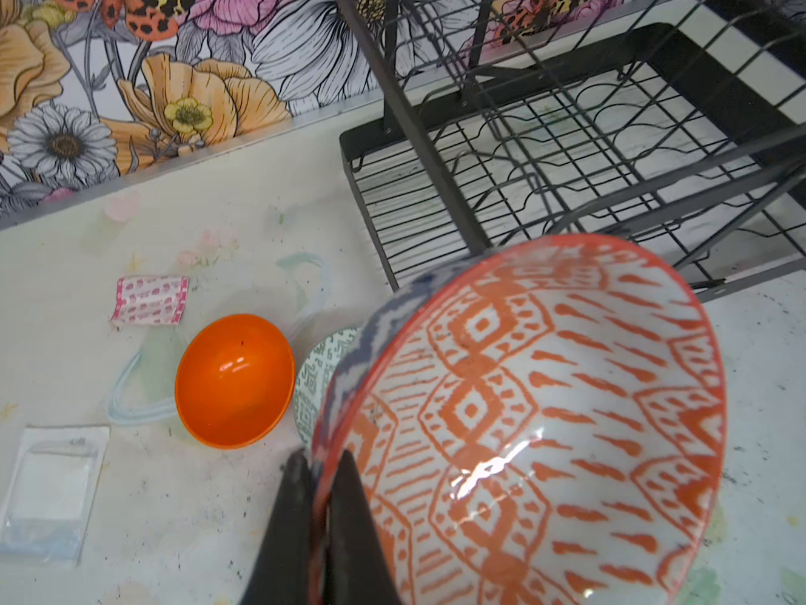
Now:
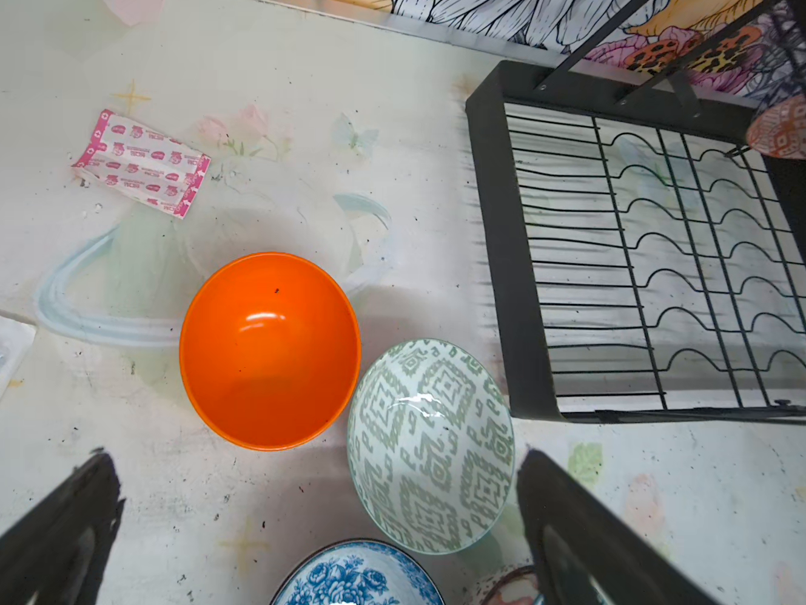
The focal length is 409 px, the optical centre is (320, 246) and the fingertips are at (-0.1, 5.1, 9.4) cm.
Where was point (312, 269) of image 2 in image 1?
[248, 318]
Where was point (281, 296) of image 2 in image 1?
[238, 346]
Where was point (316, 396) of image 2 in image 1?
[276, 401]
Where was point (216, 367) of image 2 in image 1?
[207, 408]
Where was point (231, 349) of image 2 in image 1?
[215, 393]
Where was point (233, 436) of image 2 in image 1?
[218, 444]
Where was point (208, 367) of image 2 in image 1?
[201, 410]
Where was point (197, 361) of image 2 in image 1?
[192, 410]
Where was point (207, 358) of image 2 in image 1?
[199, 405]
